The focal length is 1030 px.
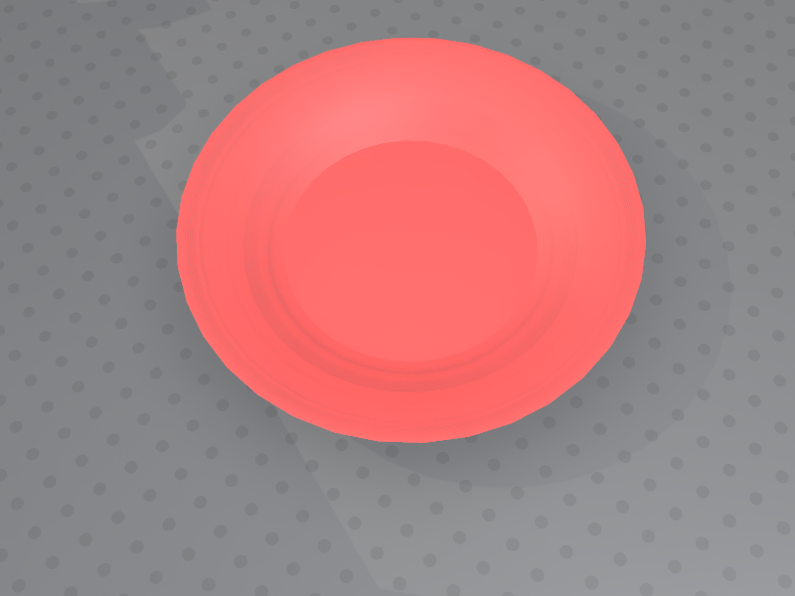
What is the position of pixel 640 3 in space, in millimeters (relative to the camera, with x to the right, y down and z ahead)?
(111, -135, 472)

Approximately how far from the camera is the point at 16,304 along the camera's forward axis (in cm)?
40.9

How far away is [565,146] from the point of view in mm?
418

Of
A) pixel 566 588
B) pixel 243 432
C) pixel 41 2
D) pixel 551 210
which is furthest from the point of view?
pixel 41 2

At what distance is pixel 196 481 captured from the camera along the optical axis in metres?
0.38

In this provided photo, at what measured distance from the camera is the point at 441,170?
1.406ft

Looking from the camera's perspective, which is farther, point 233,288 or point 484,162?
point 484,162

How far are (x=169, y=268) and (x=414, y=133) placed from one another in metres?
0.12

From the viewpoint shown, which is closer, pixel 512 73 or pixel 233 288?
pixel 233 288

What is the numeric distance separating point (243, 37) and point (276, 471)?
0.672 feet

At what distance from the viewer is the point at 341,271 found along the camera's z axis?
0.41 meters

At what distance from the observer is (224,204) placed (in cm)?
40.8

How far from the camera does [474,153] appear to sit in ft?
1.42

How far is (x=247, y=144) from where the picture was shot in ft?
1.38

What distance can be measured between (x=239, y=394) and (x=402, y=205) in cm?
10.2

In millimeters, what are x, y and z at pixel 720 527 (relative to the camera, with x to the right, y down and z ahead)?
(114, 81, 364)

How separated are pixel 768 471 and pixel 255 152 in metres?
0.23
